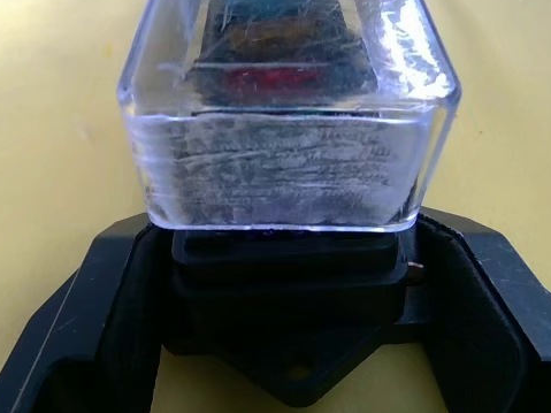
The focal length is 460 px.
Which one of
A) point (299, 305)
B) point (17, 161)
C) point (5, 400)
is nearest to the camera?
point (5, 400)

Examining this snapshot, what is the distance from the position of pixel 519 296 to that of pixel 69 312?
0.06 metres

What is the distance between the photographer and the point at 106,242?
7.2 centimetres

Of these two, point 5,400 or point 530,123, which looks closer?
point 5,400

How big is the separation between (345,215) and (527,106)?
0.10 m

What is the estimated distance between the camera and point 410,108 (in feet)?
0.18

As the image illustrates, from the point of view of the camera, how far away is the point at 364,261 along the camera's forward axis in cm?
7.2

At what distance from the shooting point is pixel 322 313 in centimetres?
7.6

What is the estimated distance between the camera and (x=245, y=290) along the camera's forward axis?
72mm

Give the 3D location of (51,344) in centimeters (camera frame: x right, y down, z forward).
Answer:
(-2.9, 1.8, 5.7)

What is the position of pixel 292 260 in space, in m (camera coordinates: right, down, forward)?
(0.003, 0.008, 0.070)

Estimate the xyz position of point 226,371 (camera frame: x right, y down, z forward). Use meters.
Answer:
(-0.010, 0.031, 0.088)

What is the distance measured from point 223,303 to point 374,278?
24 millimetres

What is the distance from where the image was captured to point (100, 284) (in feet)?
0.21

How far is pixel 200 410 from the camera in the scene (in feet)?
0.28

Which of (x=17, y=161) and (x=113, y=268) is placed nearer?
(x=113, y=268)

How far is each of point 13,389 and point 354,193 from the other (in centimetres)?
5.0

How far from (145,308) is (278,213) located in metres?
0.03

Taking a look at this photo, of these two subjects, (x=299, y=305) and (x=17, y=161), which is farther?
(x=17, y=161)

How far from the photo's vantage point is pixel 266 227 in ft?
0.22

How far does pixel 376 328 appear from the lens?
79mm

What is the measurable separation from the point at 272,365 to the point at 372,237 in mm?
27

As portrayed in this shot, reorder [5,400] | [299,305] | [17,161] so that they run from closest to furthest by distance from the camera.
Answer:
[5,400]
[299,305]
[17,161]
